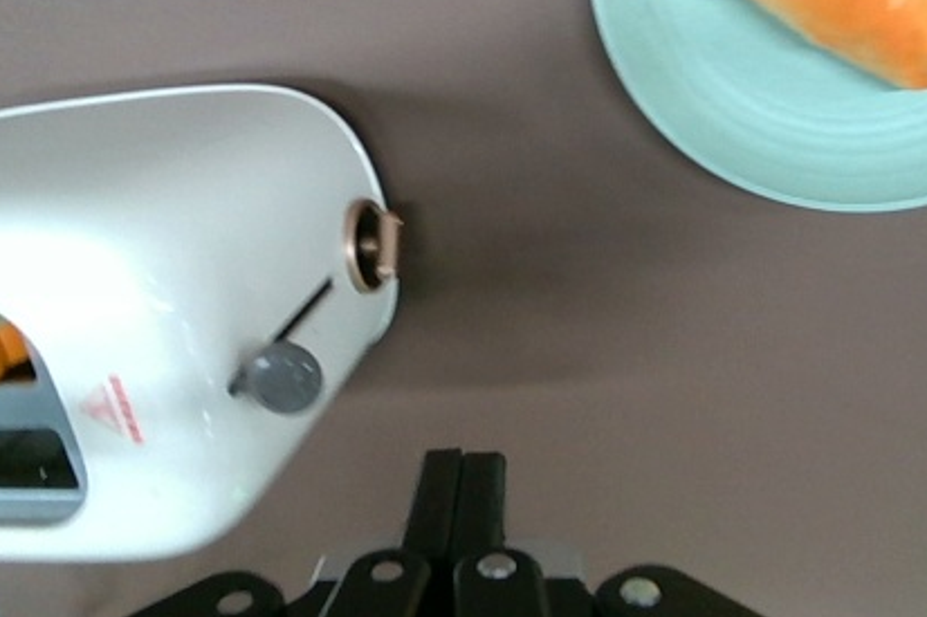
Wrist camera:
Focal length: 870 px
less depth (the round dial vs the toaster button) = toaster button
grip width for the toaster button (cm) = 2.3
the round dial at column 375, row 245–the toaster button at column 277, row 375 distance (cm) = 10.8
